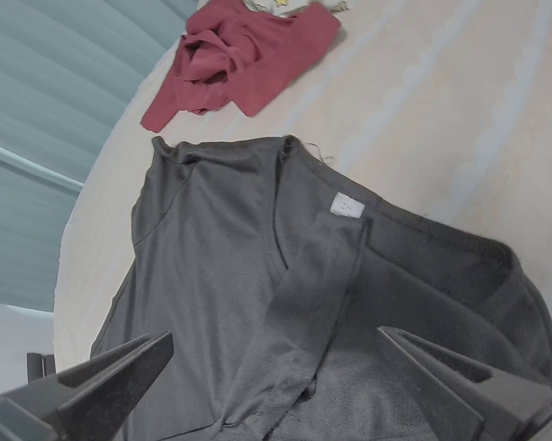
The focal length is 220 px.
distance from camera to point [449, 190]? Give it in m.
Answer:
approx. 0.111 m
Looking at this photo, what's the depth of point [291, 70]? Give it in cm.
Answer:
approx. 19.6 cm
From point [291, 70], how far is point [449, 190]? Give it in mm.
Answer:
approx. 179 mm
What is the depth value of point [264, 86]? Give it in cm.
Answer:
approx. 20.3 cm
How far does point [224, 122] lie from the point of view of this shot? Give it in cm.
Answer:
approx. 26.2 cm
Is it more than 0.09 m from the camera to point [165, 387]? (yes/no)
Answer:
yes
